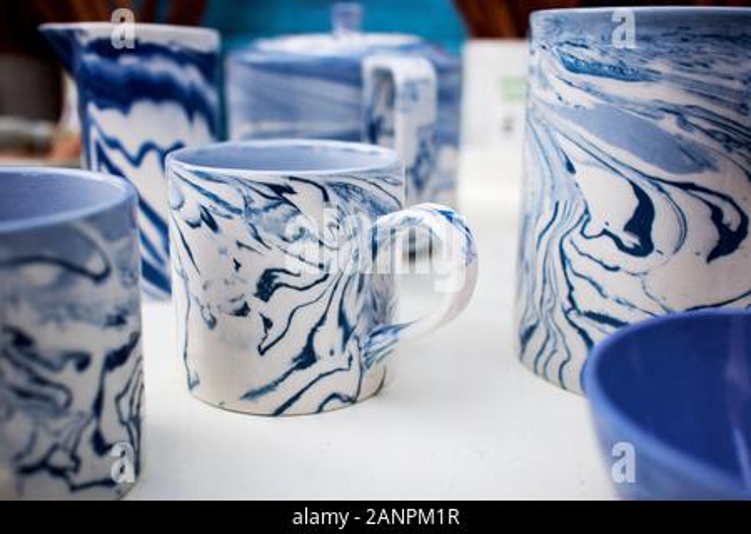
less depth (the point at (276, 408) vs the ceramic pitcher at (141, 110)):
The point at (276, 408)
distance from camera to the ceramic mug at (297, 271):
48 cm
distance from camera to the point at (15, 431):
42 cm
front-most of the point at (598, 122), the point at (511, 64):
The point at (598, 122)
